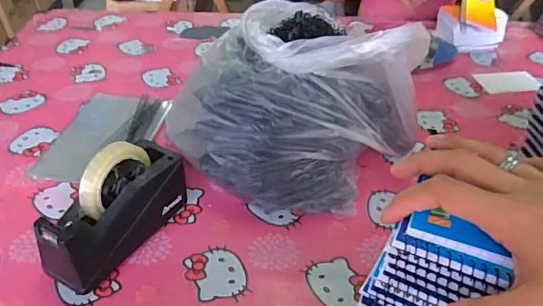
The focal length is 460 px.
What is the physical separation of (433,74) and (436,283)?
33.40 inches

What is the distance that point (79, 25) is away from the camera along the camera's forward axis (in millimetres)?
1257

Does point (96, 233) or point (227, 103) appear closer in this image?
point (96, 233)

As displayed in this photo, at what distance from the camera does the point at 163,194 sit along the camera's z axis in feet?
2.037

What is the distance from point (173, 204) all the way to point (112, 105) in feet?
1.136

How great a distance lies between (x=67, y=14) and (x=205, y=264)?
3.443 feet

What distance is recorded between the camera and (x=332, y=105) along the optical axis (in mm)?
659

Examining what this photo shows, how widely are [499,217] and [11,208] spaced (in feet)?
2.171

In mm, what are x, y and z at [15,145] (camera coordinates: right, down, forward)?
(-451, -13, 796)

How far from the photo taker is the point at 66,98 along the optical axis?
0.926 metres

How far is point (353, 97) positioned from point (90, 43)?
75.5 centimetres

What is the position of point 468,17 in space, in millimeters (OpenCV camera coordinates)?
(470, -322, 1139)

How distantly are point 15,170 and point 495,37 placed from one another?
1.075 meters

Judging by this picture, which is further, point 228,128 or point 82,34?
point 82,34

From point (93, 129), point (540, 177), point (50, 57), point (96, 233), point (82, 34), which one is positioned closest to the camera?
point (540, 177)

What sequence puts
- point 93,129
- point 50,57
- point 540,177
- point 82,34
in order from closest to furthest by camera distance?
point 540,177
point 93,129
point 50,57
point 82,34

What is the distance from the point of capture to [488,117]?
0.929 m

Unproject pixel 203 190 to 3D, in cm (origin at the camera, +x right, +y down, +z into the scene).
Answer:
(-10.7, 6.0, 71.8)

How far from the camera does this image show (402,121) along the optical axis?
708 mm

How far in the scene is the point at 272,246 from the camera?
62.8cm

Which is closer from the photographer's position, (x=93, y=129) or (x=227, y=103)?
(x=227, y=103)

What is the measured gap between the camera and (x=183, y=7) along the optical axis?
8.789 ft

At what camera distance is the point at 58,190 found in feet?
2.335
